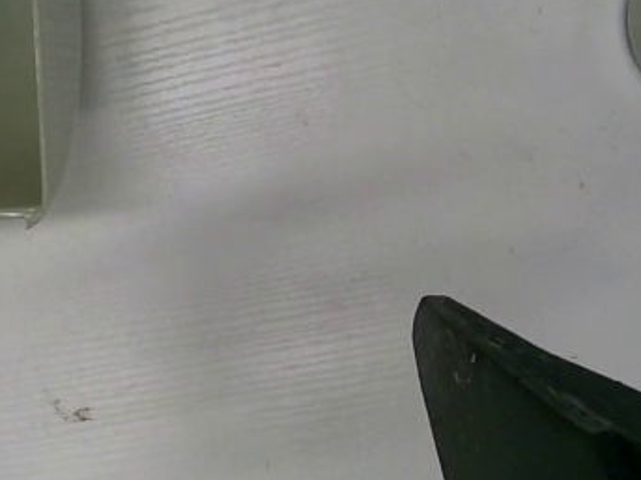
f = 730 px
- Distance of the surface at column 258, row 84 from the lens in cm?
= 29.8
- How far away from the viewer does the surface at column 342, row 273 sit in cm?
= 31.1
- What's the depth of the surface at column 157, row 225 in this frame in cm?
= 30.0
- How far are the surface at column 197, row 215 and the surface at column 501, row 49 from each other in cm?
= 14.2
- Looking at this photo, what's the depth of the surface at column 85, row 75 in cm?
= 28.9
